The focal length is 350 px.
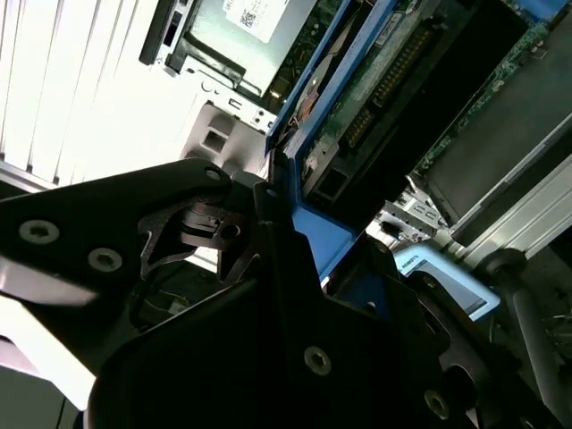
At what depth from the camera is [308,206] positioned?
129 mm

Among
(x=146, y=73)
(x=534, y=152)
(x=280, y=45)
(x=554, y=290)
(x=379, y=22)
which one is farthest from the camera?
(x=554, y=290)

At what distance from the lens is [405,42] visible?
0.107 metres

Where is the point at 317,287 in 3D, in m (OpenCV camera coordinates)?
(0.008, 0.018, 0.084)

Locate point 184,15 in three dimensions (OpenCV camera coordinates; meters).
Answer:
(-0.076, -0.150, 0.266)

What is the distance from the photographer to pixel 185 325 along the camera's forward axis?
0.067 metres

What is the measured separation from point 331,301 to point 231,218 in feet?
0.132

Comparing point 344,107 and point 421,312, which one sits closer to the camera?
point 421,312

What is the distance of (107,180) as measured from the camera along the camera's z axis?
0.280ft

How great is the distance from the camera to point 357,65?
0.447 ft

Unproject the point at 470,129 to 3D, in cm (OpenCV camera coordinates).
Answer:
(23.7, -10.7, 44.9)

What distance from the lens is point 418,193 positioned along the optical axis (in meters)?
0.374

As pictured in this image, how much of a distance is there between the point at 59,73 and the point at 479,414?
54.6 centimetres

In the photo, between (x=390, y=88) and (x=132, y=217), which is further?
(x=390, y=88)

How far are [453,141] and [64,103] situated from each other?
52.3 cm

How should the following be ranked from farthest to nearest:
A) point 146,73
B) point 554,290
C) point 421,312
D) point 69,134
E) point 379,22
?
point 554,290
point 69,134
point 146,73
point 379,22
point 421,312

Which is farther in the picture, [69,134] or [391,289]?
[69,134]

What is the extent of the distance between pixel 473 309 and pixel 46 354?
2.221 feet

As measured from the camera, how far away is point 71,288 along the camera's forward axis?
6.2cm

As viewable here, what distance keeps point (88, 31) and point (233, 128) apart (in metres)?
0.206

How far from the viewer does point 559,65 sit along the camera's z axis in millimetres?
368

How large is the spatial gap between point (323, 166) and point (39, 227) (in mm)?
89

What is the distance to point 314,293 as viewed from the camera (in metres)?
0.082
